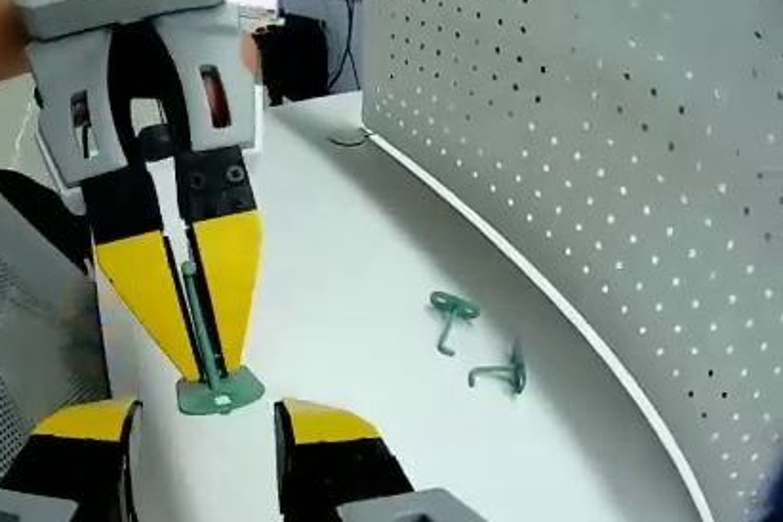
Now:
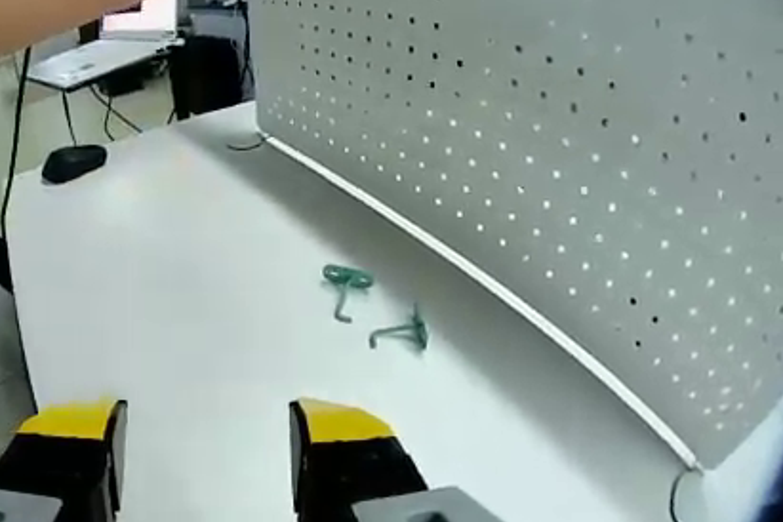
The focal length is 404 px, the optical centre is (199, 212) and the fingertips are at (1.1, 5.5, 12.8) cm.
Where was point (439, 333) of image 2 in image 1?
[535, 377]
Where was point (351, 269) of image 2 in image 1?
[459, 298]
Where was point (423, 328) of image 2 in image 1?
[522, 371]
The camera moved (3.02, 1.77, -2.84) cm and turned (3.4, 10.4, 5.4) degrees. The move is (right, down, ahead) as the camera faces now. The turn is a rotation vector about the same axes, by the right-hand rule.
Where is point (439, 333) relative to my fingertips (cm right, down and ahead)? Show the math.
Same point in image 1: (535, 377)
Lens distortion: too large to triangulate
Depth ≈ 26.5 cm
Right of the camera ≈ 18.8 cm
Down from the camera ≈ 9.5 cm
Offset = (right, down, depth) - fingertips = (18.8, 9.5, 26.5) - (1.1, 5.5, 12.8) = (17.7, 4.0, 13.7) cm
Would closing now pinch that exact spot? no
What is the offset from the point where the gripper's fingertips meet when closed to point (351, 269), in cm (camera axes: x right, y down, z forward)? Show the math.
Same point in image 1: (459, 298)
Lens distortion: too large to triangulate
Depth ≈ 31.4 cm
Right of the camera ≈ 12.6 cm
Down from the camera ≈ 4.7 cm
Offset = (right, down, depth) - fingertips = (12.6, 4.7, 31.4) - (1.1, 5.5, 12.8) = (11.5, -0.8, 18.6) cm
Would closing now pinch that exact spot? no
